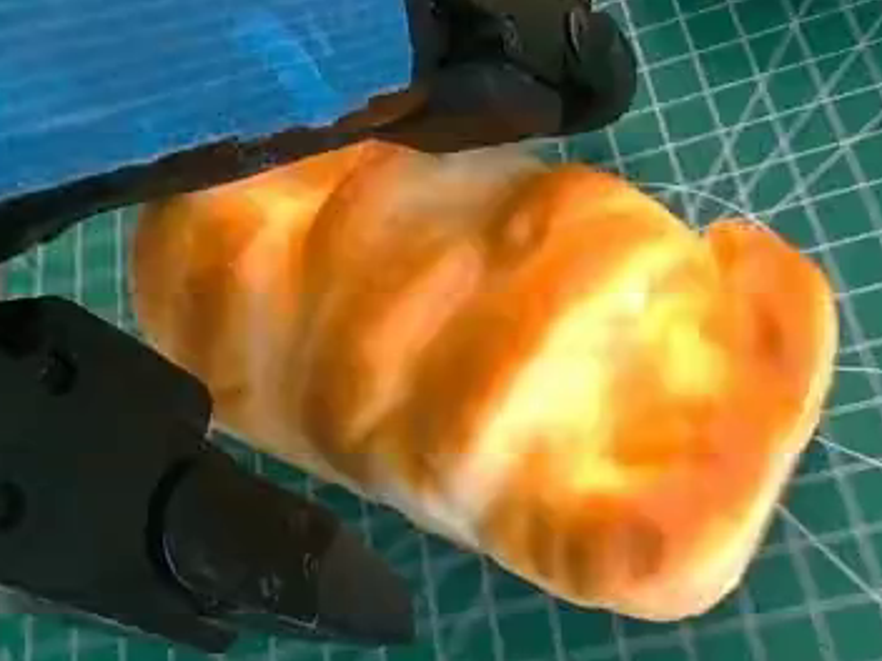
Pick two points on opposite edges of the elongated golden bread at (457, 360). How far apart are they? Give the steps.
Real size ~ 4.9 cm
Opposite edges: (388, 503), (553, 166)
Size in the image = sqrt((553 - 388)**2 + (503 - 166)**2) = 375 px
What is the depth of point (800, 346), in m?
0.113
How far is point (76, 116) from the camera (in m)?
0.059
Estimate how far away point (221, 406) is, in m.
0.141
